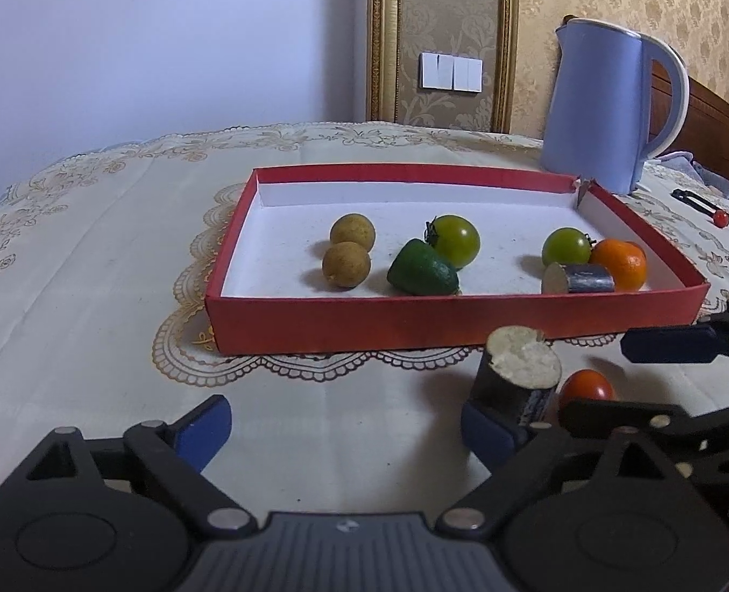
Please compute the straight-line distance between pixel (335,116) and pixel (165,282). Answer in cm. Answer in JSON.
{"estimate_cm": 81.8}

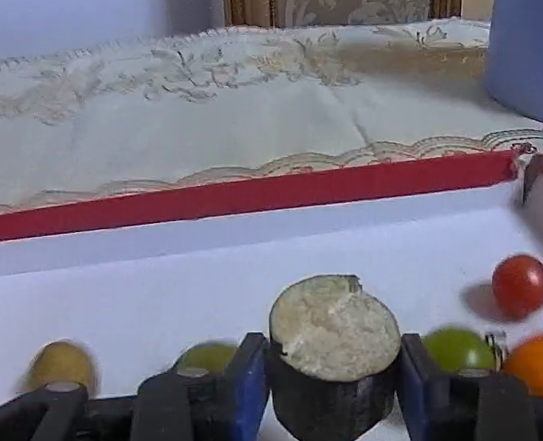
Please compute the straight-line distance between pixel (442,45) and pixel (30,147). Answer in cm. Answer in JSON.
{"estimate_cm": 39.2}

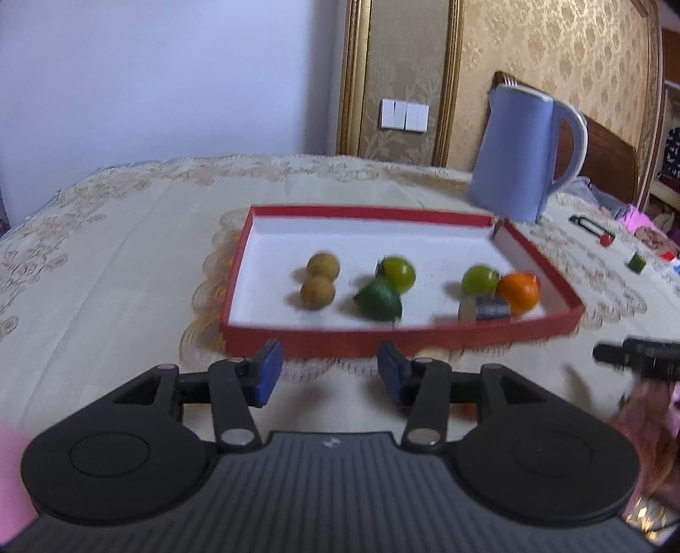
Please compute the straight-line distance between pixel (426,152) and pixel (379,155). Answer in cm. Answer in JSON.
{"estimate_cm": 17.4}

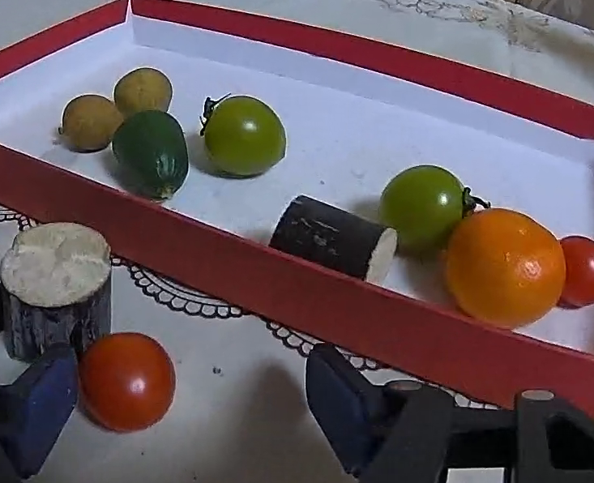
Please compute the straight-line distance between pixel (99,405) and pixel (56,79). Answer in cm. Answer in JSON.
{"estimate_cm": 22.7}

